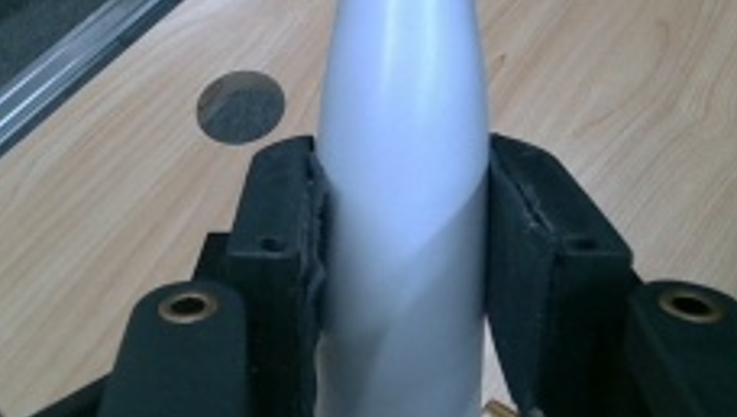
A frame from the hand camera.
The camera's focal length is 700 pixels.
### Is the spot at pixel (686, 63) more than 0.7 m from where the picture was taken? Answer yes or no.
no

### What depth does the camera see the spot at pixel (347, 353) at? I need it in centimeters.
9.7 cm

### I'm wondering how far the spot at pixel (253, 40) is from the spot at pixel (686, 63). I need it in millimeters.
240 mm

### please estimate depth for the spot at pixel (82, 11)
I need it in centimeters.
123.2 cm

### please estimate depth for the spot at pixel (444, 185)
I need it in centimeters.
9.2 cm

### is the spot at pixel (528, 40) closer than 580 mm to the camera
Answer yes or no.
yes

